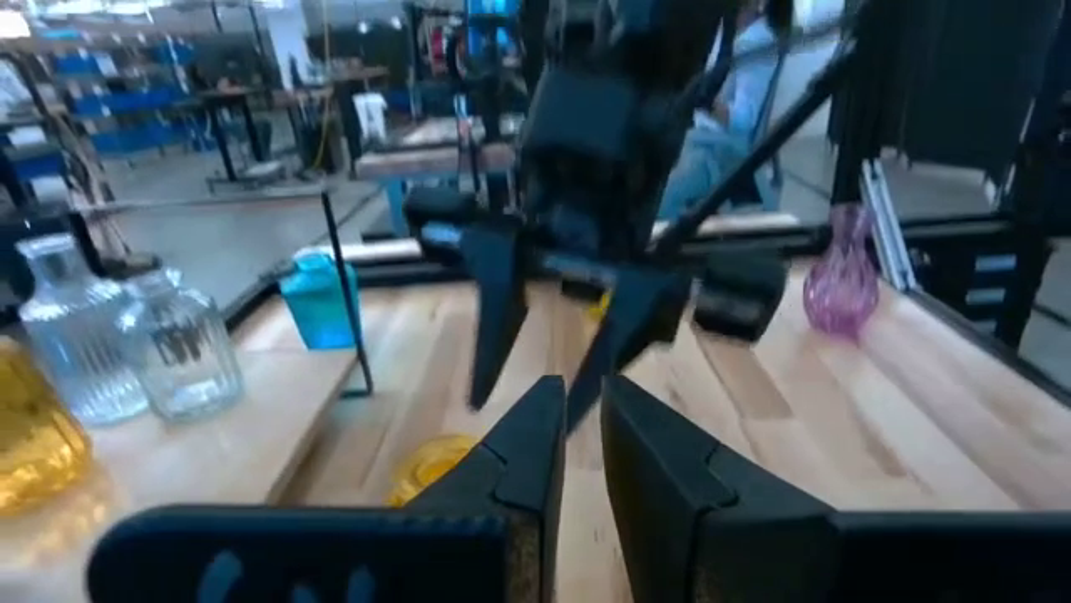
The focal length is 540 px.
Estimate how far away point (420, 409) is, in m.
0.444
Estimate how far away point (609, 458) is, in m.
0.092
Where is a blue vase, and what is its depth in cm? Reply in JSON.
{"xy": [310, 287], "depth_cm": 51.0}
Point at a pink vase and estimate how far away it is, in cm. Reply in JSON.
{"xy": [842, 278], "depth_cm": 47.1}
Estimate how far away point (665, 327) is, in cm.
25.0
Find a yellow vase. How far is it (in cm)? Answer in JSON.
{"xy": [46, 453], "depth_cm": 31.4}
